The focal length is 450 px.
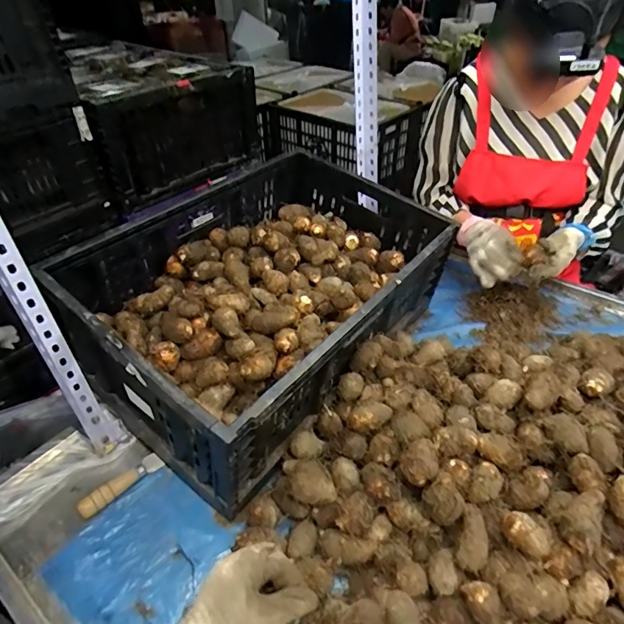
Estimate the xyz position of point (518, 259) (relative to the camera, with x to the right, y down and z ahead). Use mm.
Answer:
(410, -104, 885)

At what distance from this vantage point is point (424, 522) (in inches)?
22.25

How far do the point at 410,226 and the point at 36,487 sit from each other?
775mm

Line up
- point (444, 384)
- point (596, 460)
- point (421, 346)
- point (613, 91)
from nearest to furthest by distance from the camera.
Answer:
point (596, 460) < point (444, 384) < point (421, 346) < point (613, 91)

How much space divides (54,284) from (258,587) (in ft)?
1.53

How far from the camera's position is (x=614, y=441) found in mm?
574

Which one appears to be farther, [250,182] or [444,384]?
[250,182]

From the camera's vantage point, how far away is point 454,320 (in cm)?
96.4

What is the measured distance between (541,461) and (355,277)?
421 millimetres

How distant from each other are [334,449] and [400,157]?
1.40 m

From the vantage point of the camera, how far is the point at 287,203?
102.4 centimetres

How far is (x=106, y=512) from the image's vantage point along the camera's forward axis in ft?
2.09

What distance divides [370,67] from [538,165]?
39.5 centimetres

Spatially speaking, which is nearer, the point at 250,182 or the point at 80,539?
the point at 80,539

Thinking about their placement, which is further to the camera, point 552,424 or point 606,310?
point 606,310

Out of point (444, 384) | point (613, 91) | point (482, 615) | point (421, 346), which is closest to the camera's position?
point (482, 615)

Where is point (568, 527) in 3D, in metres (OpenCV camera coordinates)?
(0.290, 0.245, 0.505)

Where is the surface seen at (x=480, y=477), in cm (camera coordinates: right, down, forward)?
(21.8, 21.4, 57.9)

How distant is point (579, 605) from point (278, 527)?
1.189 feet

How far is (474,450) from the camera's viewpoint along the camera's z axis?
60.0 centimetres

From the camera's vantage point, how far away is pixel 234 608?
389 millimetres

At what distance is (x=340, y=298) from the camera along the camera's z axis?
2.487 feet

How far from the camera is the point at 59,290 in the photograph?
60.6 centimetres
